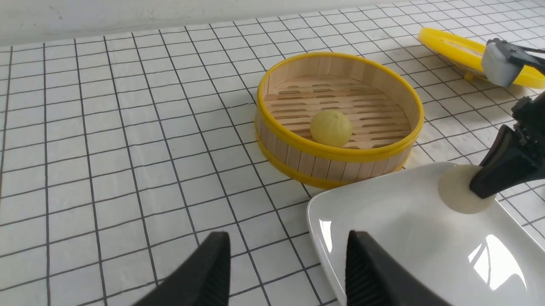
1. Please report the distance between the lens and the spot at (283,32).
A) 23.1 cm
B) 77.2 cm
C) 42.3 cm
B
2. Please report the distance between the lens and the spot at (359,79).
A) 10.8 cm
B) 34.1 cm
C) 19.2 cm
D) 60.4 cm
D
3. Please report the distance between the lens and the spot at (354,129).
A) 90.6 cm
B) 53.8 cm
B
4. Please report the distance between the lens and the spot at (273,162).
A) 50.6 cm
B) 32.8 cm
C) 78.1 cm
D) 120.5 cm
A
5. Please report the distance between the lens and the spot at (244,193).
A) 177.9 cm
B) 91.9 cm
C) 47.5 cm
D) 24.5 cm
C
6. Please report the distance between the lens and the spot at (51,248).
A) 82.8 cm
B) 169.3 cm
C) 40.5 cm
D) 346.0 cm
C
